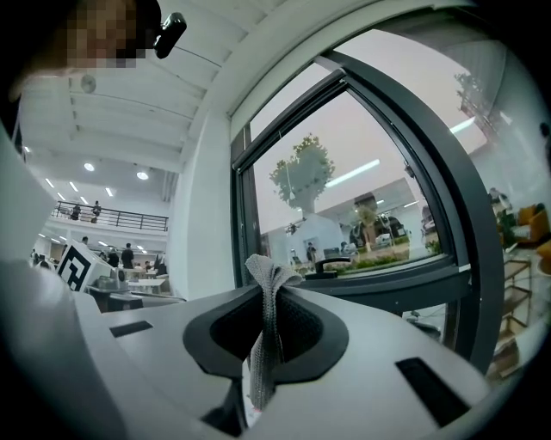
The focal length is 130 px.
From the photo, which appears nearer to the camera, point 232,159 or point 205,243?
point 205,243

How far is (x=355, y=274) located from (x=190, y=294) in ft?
2.163

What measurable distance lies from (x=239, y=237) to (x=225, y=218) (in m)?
0.140

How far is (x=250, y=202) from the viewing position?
31.72 inches

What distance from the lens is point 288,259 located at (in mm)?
597

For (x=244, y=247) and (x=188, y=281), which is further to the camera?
(x=244, y=247)

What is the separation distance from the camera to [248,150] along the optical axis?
73.5 cm

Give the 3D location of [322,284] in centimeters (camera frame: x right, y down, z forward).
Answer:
(15.6, 20.9, 37.9)

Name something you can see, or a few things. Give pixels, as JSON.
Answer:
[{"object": "grey cloth", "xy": [269, 296]}]

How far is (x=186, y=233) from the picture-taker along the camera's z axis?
1.848ft

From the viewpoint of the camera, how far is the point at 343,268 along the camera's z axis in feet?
1.292

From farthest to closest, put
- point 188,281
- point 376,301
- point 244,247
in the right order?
1. point 244,247
2. point 188,281
3. point 376,301

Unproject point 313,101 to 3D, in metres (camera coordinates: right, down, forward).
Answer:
(0.178, -0.527, 0.447)

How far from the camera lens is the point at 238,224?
0.740 meters

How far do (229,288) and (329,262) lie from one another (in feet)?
1.685

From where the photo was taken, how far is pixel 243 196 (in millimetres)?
806

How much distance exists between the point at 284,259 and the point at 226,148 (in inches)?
36.00

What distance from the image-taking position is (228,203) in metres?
0.781
